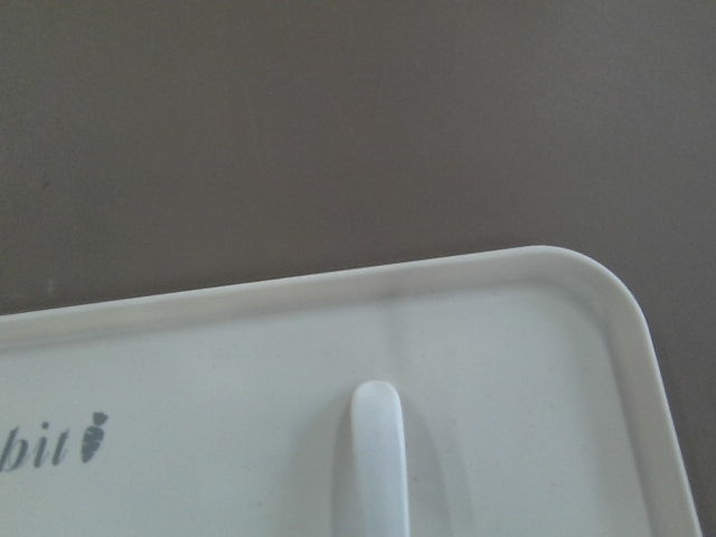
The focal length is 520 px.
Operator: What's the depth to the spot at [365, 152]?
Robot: 8.2 in
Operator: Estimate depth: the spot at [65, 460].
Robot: 7.1 in
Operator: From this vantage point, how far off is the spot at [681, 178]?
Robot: 8.0 in
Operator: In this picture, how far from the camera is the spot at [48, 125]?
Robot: 8.5 in
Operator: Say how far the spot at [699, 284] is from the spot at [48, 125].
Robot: 10.4 in
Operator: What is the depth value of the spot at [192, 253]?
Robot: 7.9 in
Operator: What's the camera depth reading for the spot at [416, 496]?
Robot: 6.9 in
